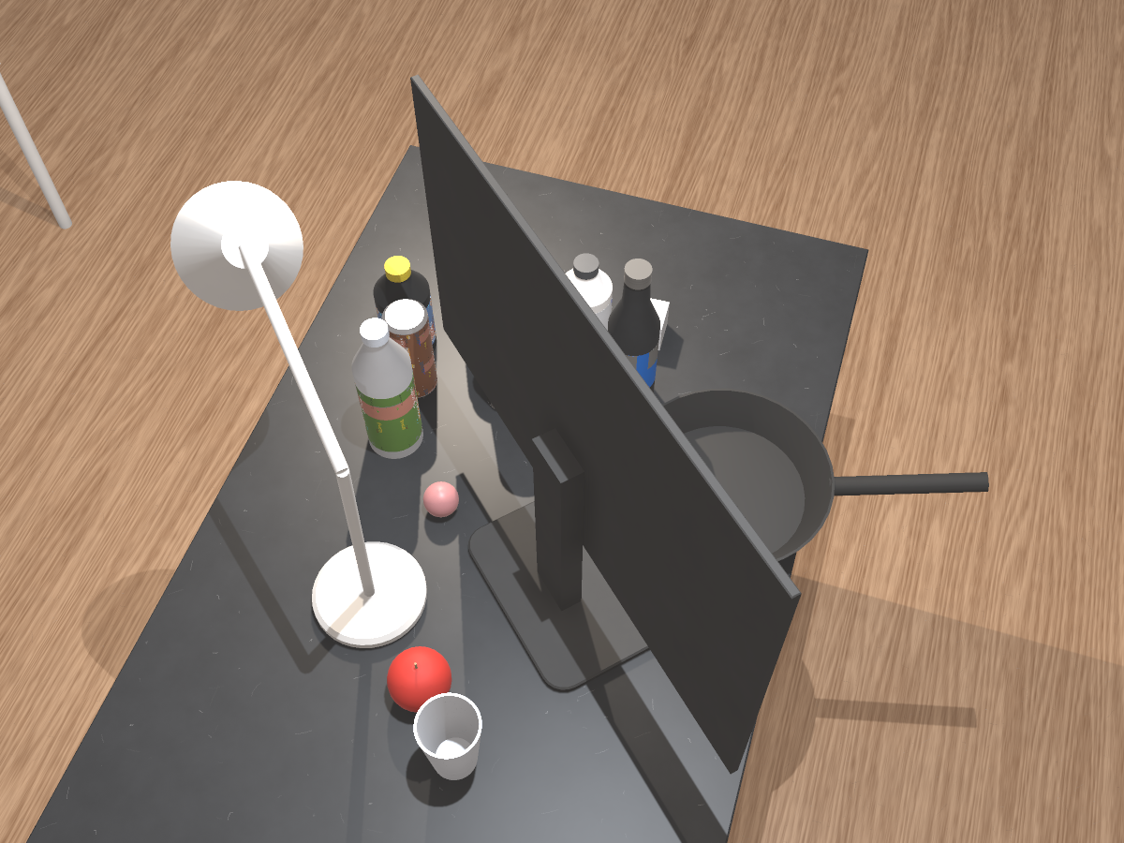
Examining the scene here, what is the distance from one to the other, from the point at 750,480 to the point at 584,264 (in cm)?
32.0

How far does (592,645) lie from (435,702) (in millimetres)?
198

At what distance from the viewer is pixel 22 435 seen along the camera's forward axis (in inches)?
95.49

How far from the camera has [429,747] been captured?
1.231 meters

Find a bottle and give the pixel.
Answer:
[387,392]

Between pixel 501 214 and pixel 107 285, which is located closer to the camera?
pixel 501 214

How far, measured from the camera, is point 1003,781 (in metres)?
2.037

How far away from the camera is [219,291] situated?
1.114 meters

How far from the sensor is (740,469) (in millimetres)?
1447

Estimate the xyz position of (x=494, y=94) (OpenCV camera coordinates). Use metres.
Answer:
(-0.165, -0.793, 2.975)

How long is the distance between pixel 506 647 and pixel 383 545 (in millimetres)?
182

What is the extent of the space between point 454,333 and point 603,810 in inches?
20.83

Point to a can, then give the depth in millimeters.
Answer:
(413, 340), 1413 millimeters

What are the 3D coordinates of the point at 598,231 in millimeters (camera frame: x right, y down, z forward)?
(49, -257, 1663)

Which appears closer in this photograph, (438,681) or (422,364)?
(438,681)

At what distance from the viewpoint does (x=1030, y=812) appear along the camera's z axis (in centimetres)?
200.8

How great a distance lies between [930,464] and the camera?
2383 mm

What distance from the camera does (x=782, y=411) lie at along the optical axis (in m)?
1.449
